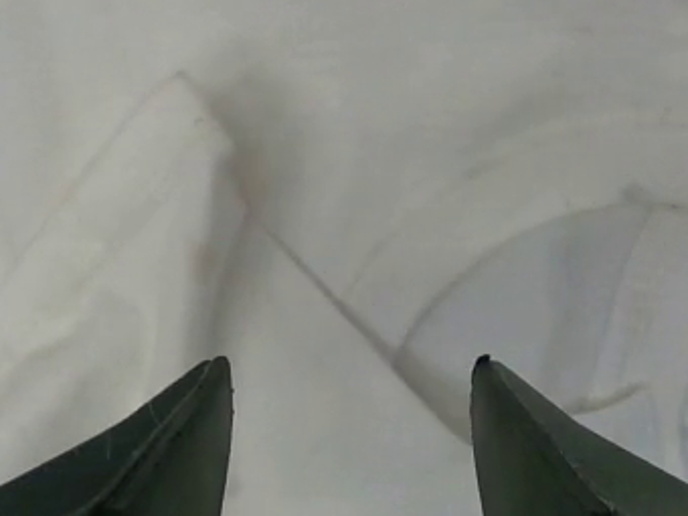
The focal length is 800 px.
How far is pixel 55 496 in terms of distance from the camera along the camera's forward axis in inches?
3.28

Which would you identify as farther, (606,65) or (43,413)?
(43,413)

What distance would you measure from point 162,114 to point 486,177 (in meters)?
0.095

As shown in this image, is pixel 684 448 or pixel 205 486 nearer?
pixel 205 486

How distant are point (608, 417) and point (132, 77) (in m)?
0.170

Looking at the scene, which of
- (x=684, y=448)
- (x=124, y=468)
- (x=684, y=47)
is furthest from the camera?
(x=684, y=448)

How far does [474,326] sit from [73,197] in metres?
0.126

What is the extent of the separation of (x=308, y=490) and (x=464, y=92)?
13.0 cm

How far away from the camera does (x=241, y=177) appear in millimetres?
233

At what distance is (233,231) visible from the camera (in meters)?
0.237

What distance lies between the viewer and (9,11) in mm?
235

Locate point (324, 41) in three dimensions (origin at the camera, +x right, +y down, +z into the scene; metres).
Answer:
(-0.005, -0.060, 0.222)

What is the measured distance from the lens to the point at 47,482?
0.289 feet

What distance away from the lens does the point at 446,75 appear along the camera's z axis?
8.58 inches

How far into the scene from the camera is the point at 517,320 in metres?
0.228

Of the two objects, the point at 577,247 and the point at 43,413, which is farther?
the point at 43,413

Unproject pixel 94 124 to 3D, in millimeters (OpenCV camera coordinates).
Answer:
(-74, -39, 238)

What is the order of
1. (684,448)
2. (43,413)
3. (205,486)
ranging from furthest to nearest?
(43,413), (684,448), (205,486)

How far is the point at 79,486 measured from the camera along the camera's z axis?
0.086 meters

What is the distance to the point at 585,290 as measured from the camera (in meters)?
0.222

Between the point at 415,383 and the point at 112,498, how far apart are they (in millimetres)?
161

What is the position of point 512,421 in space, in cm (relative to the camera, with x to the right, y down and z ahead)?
(2.4, 2.3, 11.2)
